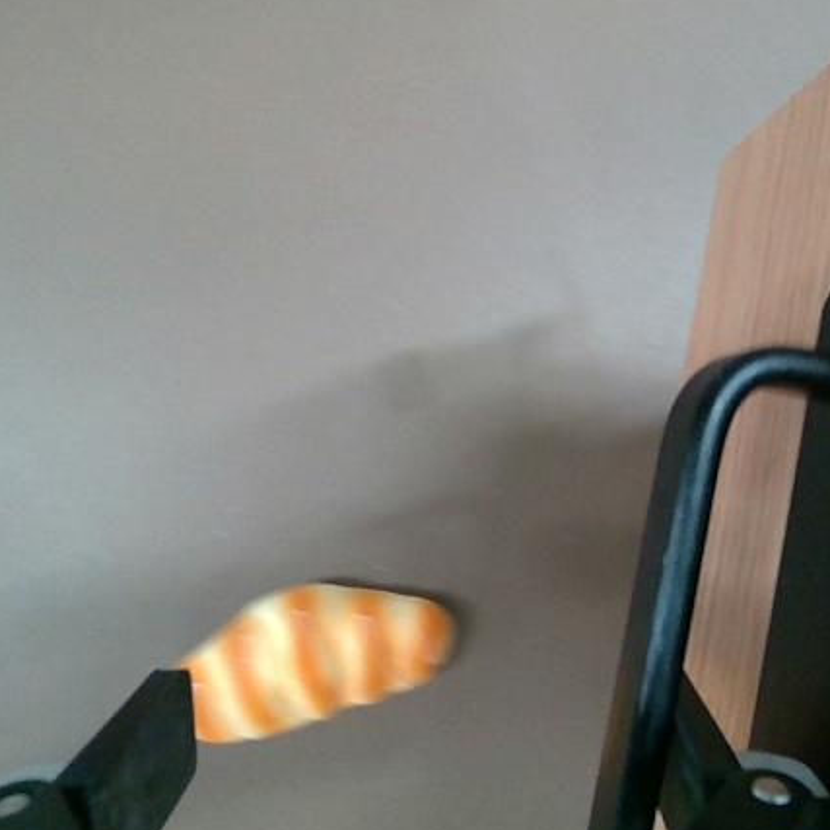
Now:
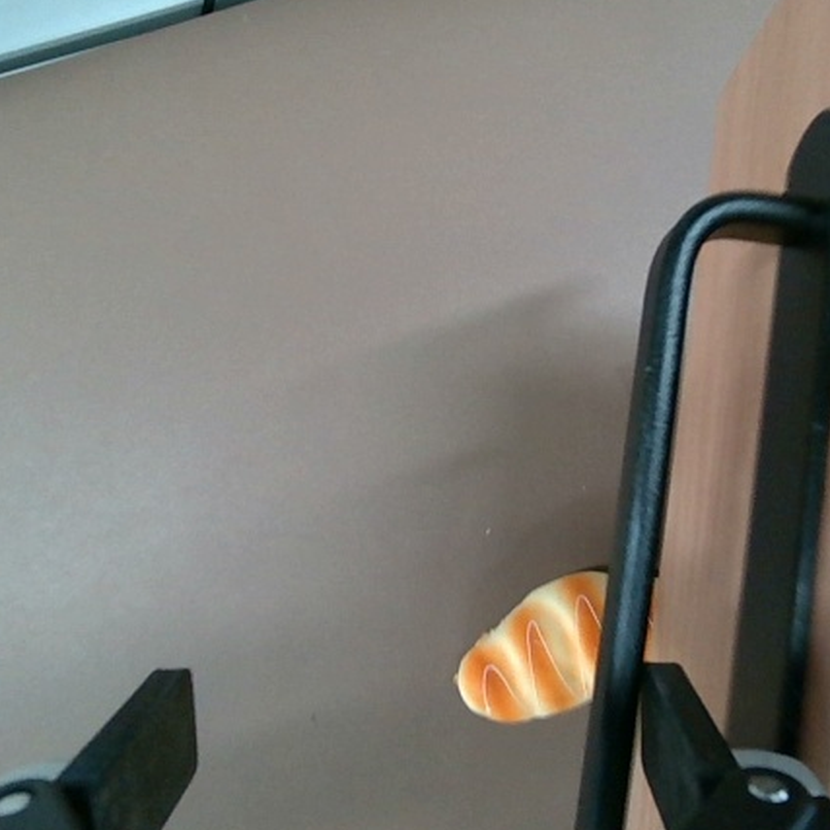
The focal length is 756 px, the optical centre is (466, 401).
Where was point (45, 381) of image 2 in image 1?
out of view
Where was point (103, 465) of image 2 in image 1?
out of view
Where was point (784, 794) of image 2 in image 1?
on the gripper
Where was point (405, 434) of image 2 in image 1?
[128, 421]
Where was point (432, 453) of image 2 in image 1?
[157, 444]
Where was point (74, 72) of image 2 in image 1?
out of view
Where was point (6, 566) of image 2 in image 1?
out of view
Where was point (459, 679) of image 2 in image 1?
hidden
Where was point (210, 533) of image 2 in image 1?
out of view
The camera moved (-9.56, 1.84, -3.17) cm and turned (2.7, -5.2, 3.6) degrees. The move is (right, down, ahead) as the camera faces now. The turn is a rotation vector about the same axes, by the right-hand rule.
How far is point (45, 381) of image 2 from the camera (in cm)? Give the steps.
In image 1: out of view, so can't triangulate
Depth ≈ 41.0 cm
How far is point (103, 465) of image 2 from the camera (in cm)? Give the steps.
In image 1: out of view, so can't triangulate
Depth ≈ 40.6 cm
